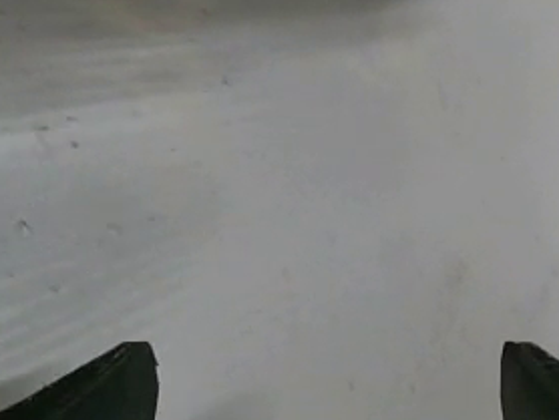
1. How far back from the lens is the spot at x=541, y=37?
30.5 centimetres
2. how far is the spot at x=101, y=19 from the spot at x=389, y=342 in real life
12.2 centimetres
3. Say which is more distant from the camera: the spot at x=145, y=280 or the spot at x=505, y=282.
the spot at x=505, y=282
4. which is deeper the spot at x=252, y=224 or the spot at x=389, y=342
the spot at x=389, y=342
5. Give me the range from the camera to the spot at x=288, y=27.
21.8 centimetres
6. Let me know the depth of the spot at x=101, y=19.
18.2 centimetres
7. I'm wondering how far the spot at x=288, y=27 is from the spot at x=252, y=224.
5.6 centimetres
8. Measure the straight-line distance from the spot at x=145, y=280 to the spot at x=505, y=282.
14.7 centimetres
